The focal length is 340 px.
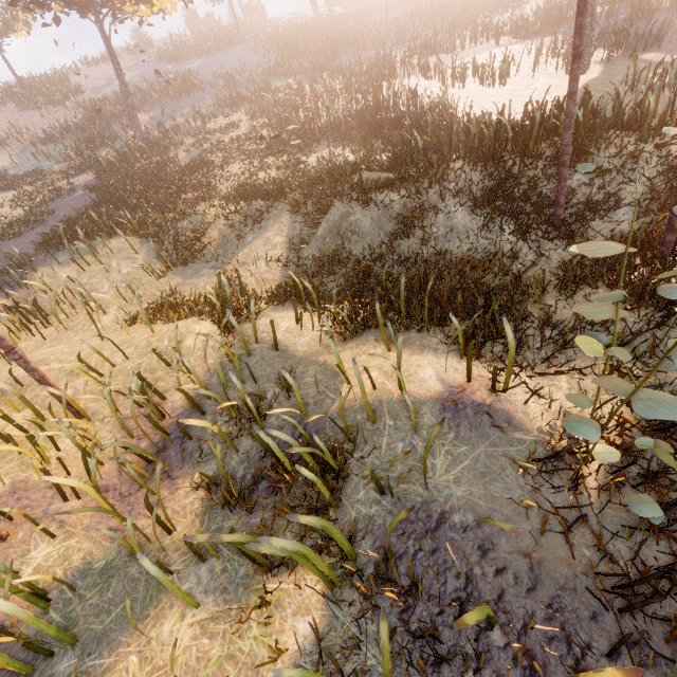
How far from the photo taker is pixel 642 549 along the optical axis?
306 centimetres

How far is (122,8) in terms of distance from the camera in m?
20.6

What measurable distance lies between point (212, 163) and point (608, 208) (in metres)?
16.2

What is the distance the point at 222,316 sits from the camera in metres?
7.11

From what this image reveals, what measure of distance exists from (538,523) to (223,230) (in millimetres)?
10949

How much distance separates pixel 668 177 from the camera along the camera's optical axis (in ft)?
22.5

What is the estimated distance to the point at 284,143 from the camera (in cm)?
1666

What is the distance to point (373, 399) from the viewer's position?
490cm

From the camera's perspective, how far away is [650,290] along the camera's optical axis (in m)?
5.07

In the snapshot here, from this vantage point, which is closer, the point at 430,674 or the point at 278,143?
the point at 430,674

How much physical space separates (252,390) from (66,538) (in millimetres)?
2995

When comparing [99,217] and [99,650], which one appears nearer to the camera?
[99,650]

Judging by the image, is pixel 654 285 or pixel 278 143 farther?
pixel 278 143

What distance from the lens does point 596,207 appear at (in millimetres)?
6941

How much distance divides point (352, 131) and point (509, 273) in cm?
1272

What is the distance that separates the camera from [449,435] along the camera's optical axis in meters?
4.11

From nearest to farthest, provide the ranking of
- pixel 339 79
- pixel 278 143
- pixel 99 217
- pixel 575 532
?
1. pixel 575 532
2. pixel 99 217
3. pixel 278 143
4. pixel 339 79

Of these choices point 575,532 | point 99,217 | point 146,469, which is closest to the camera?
point 575,532

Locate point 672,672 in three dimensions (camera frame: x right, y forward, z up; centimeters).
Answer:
(234, 237, -234)

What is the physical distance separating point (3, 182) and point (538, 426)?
3085 centimetres

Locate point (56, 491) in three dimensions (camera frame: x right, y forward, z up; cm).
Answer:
(-404, 485, -219)

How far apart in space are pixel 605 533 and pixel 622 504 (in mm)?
331

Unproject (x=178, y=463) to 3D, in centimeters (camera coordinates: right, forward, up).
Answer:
(-235, 496, -184)
